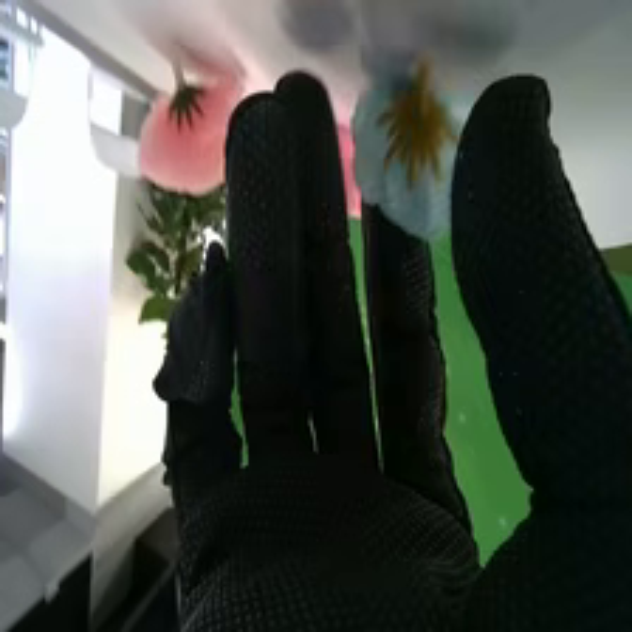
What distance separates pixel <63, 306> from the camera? Approximately 282 centimeters
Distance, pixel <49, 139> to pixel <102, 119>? Approximately 57 centimeters
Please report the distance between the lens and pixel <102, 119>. Approximately 263 centimeters
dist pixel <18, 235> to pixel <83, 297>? Approximately 74 centimeters
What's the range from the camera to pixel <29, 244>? Approximately 286 centimeters
